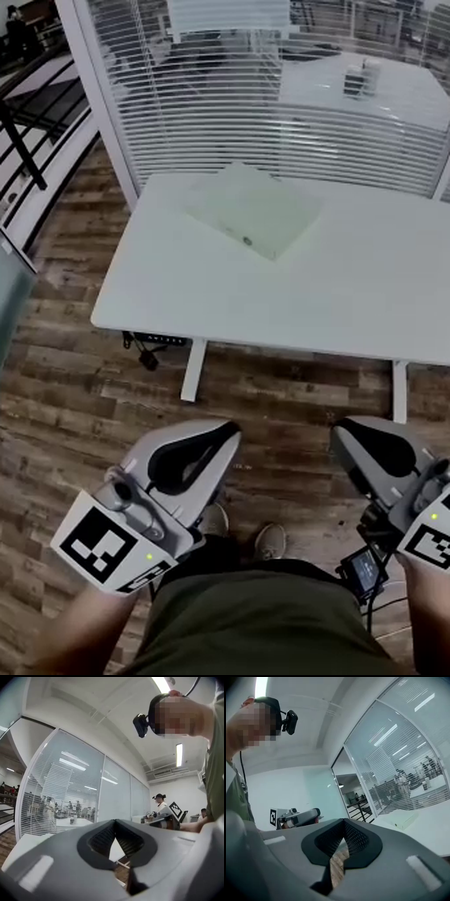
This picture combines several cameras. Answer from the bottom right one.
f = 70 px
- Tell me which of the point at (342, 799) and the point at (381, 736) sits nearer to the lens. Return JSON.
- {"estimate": "point at (381, 736)"}
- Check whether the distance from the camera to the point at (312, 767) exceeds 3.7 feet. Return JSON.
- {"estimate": true}
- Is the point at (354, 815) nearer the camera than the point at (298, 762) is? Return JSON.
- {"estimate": false}
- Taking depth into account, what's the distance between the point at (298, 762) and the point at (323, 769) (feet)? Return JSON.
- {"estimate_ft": 2.6}
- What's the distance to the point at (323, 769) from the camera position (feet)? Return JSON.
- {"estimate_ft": 6.3}
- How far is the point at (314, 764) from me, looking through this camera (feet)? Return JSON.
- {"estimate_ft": 6.3}
